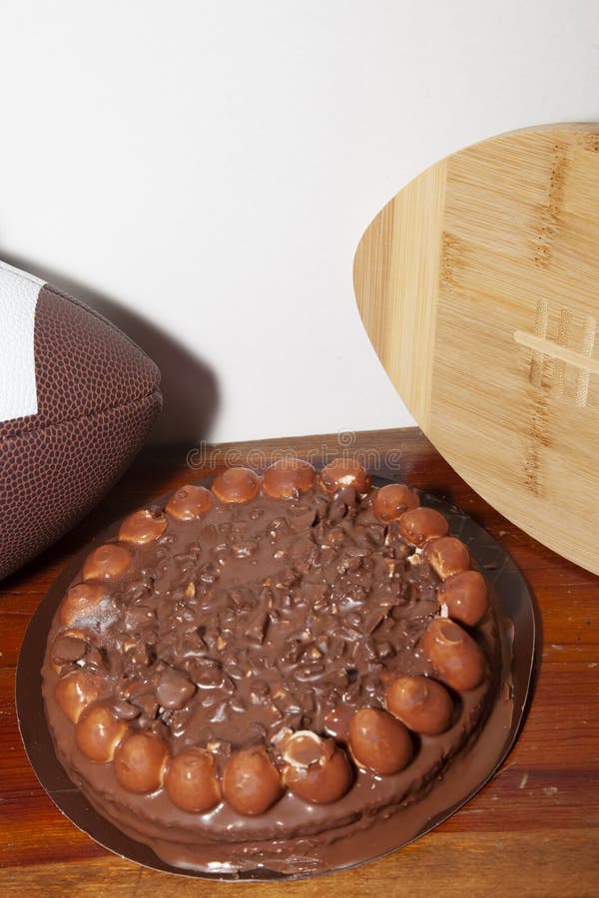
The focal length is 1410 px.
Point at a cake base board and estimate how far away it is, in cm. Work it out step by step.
Pixel: (375, 833)
Endpoints: (32, 765), (527, 689)
Size in pixels = √((527 − 32)² + (765 − 689)²) = 501 px
Actual size ≈ 22.5 cm
Depth = focal length × actual size / size in pixels = 1410 × 22.5 / 501 = 63.3 cm
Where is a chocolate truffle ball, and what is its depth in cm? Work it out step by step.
Pixel: (193, 781)
Endpoints: (188, 748), (198, 813)
Size in pixels = √((198 − 188)² + (813 − 748)²) = 66 px
Actual size ≈ 2.7 cm
Depth = focal length × actual size / size in pixels = 1410 × 2.7 / 66 = 57.7 cm
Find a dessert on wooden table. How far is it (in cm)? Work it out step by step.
Pixel: (271, 666)
Endpoints: (55, 745), (486, 586)
Size in pixels = √((486 − 55)² + (745 − 586)²) = 459 px
Actual size ≈ 20.3 cm
Depth = focal length × actual size / size in pixels = 1410 × 20.3 / 459 = 62.4 cm
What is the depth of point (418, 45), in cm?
70.8
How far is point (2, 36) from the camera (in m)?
0.682
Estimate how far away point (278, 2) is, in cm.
68.8
